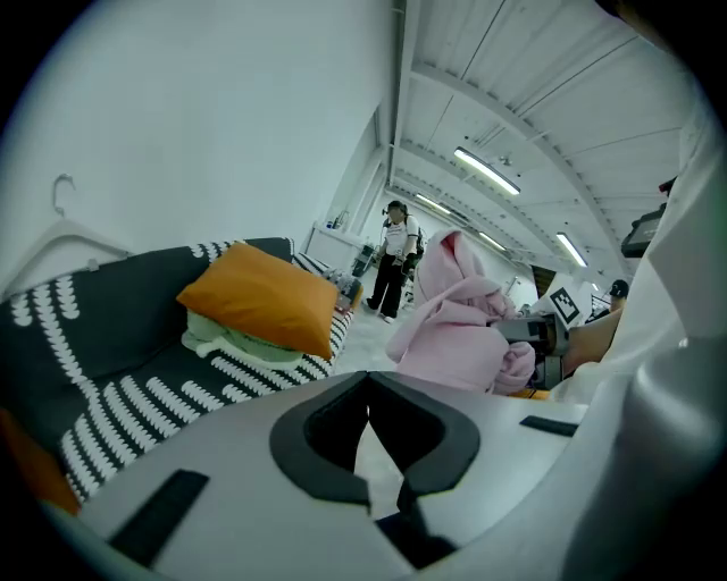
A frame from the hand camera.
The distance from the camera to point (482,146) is six feet.
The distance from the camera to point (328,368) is two feet.
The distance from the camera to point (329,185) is five feet.
